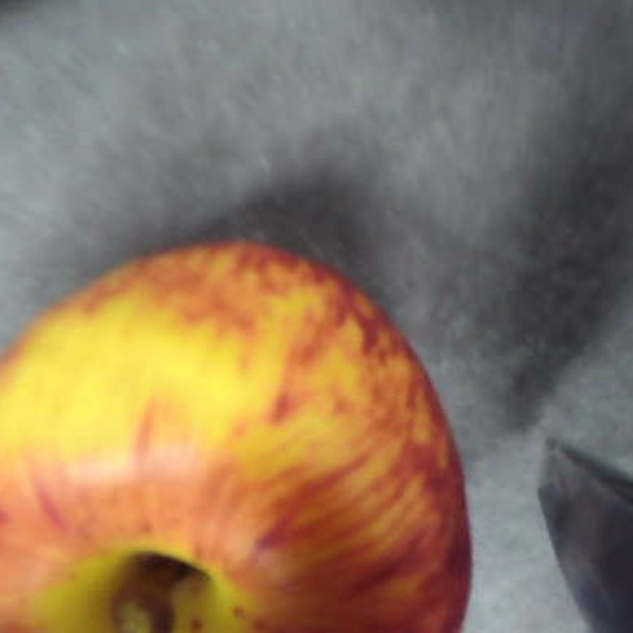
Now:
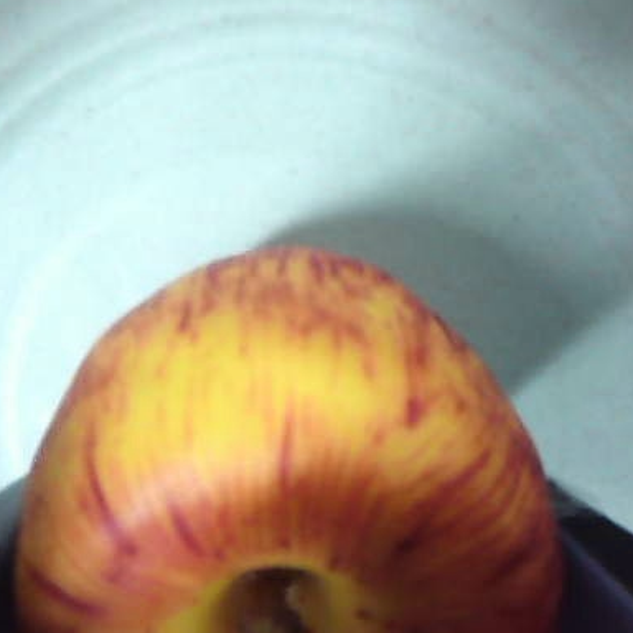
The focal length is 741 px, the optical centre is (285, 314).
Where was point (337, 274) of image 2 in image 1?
moved
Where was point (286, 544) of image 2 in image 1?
moved
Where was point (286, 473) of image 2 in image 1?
moved
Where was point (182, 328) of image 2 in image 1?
moved
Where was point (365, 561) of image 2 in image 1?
moved
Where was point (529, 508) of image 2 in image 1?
on the gripper
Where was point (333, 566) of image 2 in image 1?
moved
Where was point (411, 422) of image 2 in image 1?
moved
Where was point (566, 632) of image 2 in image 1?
on the gripper
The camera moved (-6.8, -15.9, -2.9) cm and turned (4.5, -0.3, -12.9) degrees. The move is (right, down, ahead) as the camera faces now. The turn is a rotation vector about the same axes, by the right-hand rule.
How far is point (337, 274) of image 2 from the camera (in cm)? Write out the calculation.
Same point in image 1: it moved, so can't triangulate
Depth by eye ≈ 8.9 cm
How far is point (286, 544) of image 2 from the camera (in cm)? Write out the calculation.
Same point in image 1: it moved, so can't triangulate
Depth by eye ≈ 7.5 cm
